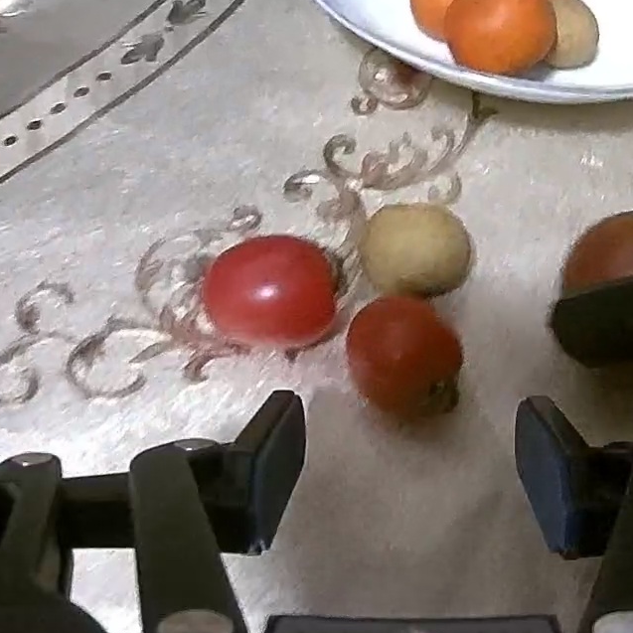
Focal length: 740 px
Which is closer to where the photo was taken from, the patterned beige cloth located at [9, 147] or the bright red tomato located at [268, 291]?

The bright red tomato

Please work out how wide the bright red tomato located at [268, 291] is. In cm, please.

3.3 cm

